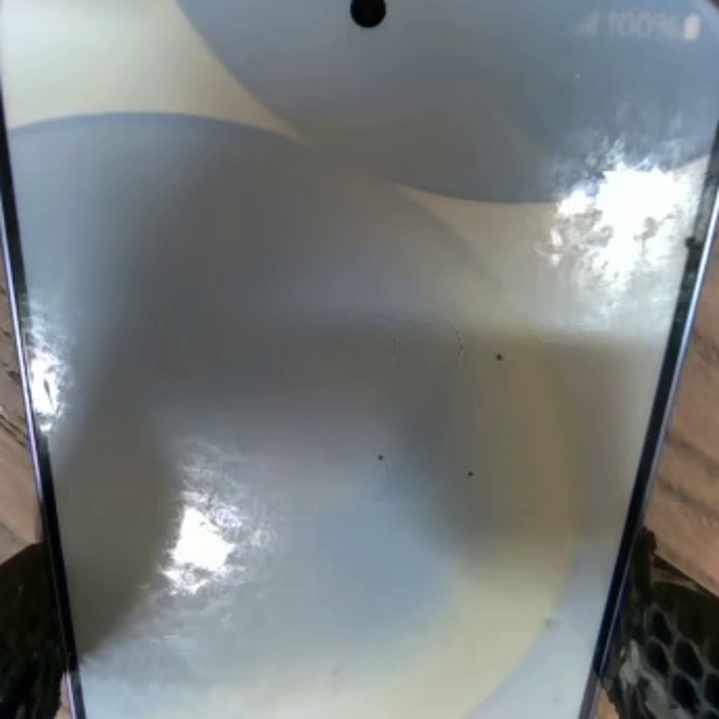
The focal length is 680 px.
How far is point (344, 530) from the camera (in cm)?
8.3
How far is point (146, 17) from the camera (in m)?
0.064
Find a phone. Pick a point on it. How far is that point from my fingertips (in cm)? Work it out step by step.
Where the fingertips would meet: pixel (345, 584), depth ~ 9.5 cm
Phone: pixel (361, 176), depth ~ 6.9 cm
Forward = object depth - fingertip depth = 6.9 - 9.5 = -2.6 cm
Right of the fingertips ~ 0.2 cm
Down from the fingertips ~ -5.1 cm
Distance = sqrt(forward**2 + right**2 + down**2) = sqrt((-2.6)**2 + 0.2**2 + (-5.1)**2) = 5.7 cm
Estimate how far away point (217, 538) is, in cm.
8.4
